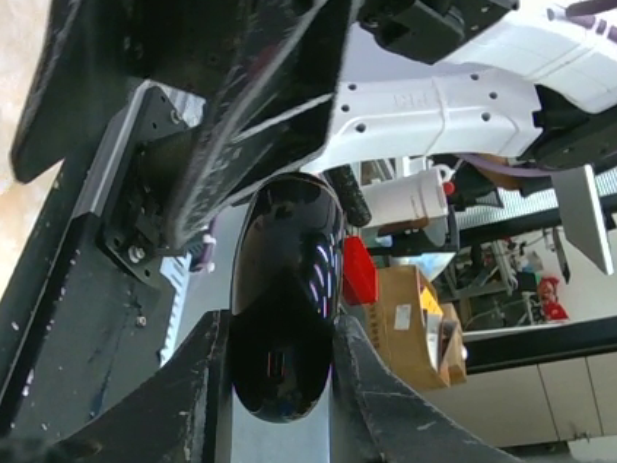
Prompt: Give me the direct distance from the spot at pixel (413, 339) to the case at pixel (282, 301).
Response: 3027 mm

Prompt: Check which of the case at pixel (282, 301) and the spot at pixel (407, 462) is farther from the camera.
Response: The case at pixel (282, 301)

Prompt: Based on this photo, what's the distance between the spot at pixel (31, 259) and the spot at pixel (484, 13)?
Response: 314 mm

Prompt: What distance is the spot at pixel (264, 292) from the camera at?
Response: 124 mm

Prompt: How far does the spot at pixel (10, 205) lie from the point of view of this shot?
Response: 398 mm

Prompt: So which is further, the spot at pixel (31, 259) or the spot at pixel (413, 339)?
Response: The spot at pixel (413, 339)

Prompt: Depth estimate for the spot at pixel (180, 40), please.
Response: 241 mm

